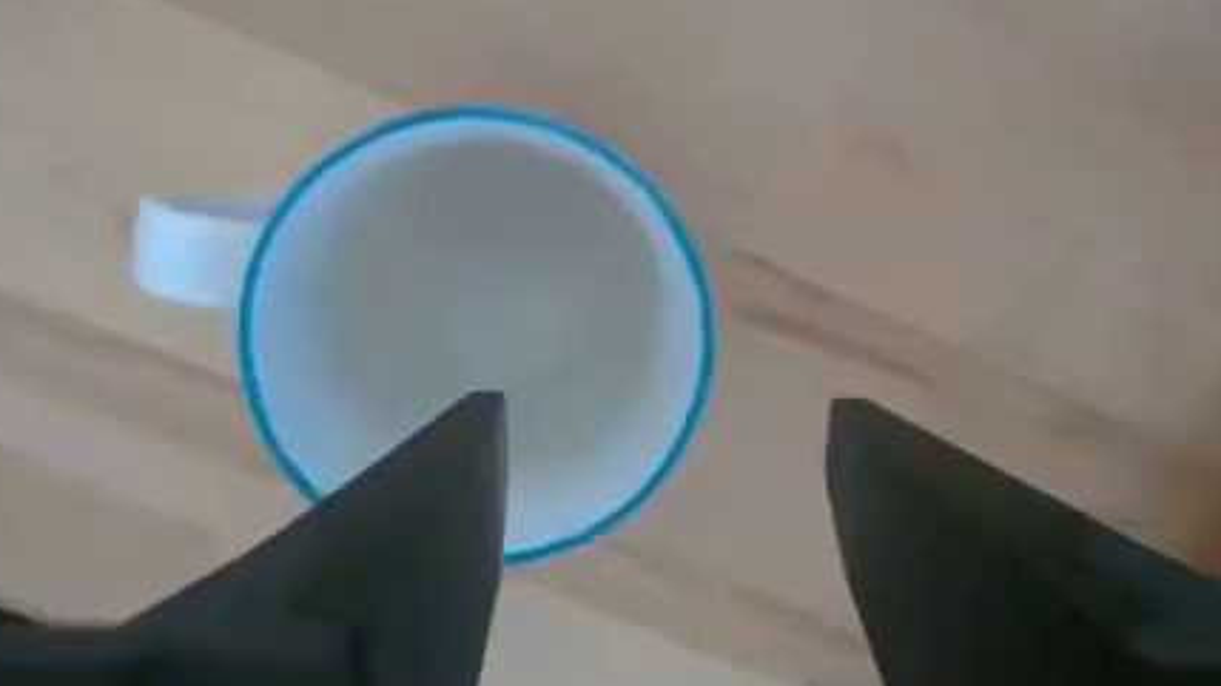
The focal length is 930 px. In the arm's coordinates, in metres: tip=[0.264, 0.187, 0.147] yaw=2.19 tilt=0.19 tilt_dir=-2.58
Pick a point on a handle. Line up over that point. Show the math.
Handle: pixel (192, 229)
Where the gripper would land: (649, 314)
Error right in the picture ≈ -0.084 m
Error up in the picture ≈ 0.016 m
Picture right, in the arm's axes = (cos(yaw), sin(yaw)) = (cos(2.19), sin(2.19)) = (-0.580, 0.814)
Picture up, in the arm's axes = (-sin(yaw), cos(yaw)) = (-0.814, -0.580)
Move = error right · picture right + error up · picture up = -0.084 · (-0.580, 0.814) + 0.016 · (-0.814, -0.580) = (0.036, -0.078) m
Goal = tip + move = (0.264, 0.187) + (0.036, -0.078) = (0.300, 0.109) m
Length of the move = √(0.036² + (-0.078)²) = 0.086 m
Already lined up (within 0.02 m)? 0.086 ≥ 0.02, so no
